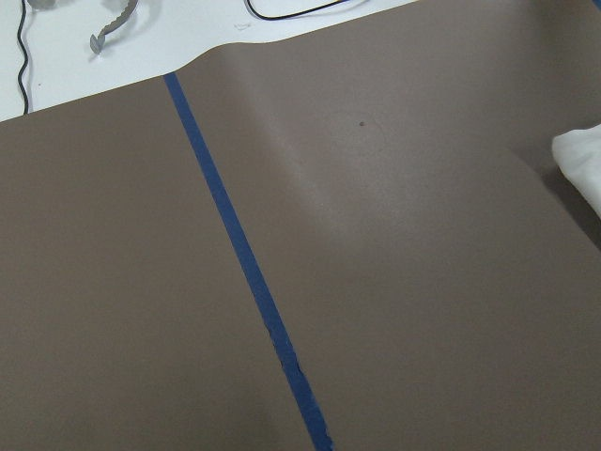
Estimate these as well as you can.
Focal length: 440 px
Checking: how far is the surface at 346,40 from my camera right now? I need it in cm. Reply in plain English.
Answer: Looking through the camera, the surface at 346,40 is about 38.6 centimeters away.
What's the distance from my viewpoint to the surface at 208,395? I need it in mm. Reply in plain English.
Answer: The surface at 208,395 appears at a camera distance of 240 millimeters.
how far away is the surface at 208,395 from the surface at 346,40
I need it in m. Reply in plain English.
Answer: The segment joining the surface at 346,40 and the surface at 208,395 has a length of 0.310 meters.
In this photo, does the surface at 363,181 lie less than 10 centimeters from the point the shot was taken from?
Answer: no
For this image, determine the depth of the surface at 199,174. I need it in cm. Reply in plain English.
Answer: The surface at 199,174 sits 31.4 centimeters from the camera.
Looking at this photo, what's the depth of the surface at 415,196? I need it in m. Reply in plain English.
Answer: Relative to the camera, the surface at 415,196 sits at a depth of 0.304 meters.
